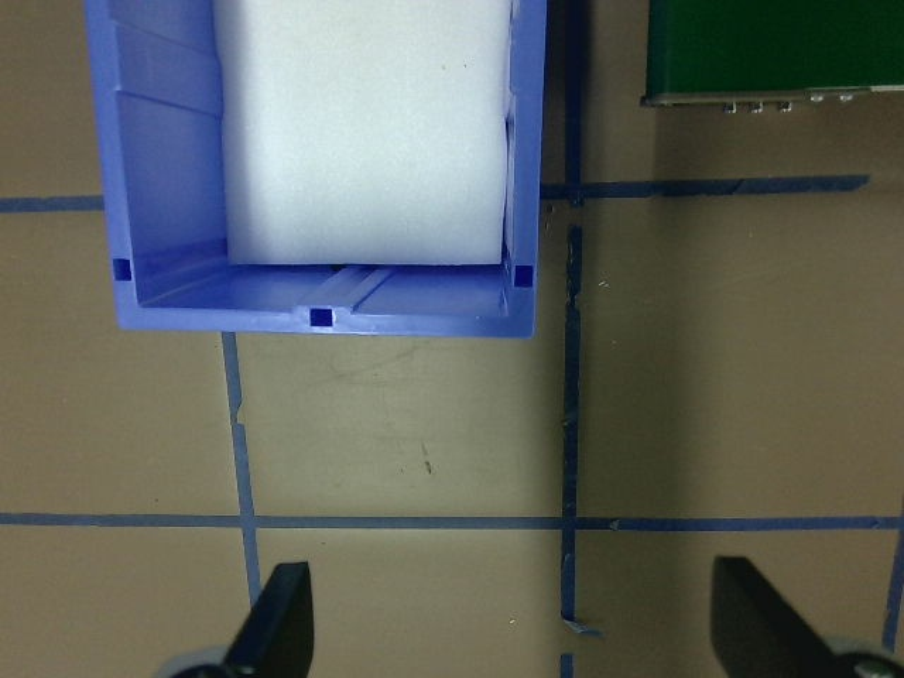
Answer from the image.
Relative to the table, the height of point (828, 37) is 2.7 inches.
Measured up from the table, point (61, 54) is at 0.0 inches.
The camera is 17.2 inches above the table.
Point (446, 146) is 1.2 inches above the table.
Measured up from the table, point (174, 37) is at 3.2 inches.
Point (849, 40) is 2.7 inches above the table.
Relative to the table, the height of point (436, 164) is 1.2 inches.
